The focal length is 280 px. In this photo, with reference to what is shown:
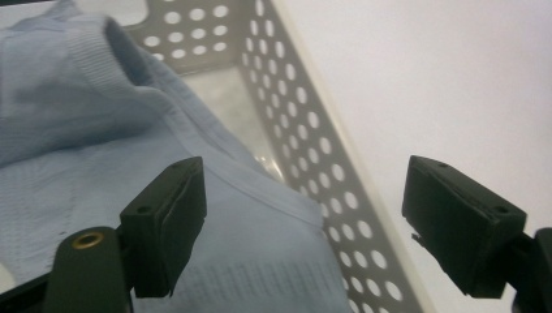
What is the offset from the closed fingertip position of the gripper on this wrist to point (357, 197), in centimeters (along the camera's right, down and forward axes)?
(2.9, 1.2, 2.1)

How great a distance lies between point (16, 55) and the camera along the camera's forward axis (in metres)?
0.117

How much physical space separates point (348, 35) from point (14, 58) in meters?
0.246

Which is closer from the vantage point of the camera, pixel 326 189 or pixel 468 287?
pixel 468 287

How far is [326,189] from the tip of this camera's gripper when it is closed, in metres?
0.049

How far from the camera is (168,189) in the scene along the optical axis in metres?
0.075

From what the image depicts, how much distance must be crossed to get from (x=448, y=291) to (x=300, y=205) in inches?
5.95

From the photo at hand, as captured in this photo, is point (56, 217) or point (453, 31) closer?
point (56, 217)

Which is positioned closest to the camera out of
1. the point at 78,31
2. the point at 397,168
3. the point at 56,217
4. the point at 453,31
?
the point at 78,31

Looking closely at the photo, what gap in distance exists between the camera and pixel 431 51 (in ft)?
0.954

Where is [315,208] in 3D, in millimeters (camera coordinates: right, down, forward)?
(23, 30, 166)

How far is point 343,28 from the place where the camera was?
0.271 metres

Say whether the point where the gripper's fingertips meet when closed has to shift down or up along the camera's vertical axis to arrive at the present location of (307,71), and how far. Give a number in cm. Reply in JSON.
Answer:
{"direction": "up", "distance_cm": 5.0}

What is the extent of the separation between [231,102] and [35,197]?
5.21 inches

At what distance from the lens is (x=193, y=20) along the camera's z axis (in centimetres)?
17.4

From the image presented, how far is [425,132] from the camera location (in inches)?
10.13

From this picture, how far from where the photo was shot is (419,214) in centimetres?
9.0

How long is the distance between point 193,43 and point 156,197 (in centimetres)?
15.1

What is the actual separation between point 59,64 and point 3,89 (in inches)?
1.07

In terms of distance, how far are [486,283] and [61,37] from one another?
0.172 metres

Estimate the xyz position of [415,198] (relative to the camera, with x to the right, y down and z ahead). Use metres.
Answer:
(0.046, 0.014, 0.092)

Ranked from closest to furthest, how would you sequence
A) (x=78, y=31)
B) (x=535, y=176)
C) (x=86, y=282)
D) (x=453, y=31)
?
(x=86, y=282), (x=78, y=31), (x=535, y=176), (x=453, y=31)

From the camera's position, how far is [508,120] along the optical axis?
0.289 metres

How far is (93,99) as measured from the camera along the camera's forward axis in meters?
0.134

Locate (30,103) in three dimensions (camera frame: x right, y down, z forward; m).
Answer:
(-0.112, -0.024, 0.128)

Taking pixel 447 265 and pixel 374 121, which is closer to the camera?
pixel 447 265

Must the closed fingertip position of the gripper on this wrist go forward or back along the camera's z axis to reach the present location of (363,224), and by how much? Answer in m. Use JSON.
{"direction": "forward", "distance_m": 0.023}
